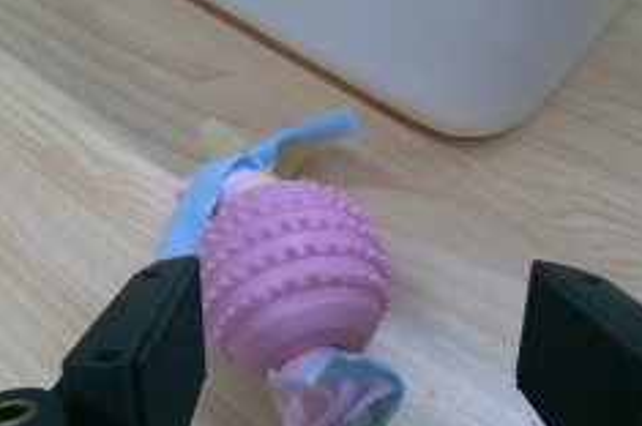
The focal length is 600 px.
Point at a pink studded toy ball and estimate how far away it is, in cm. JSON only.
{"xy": [296, 288], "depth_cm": 14.5}
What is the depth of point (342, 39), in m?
0.218
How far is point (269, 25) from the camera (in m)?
0.241
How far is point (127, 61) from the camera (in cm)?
25.0
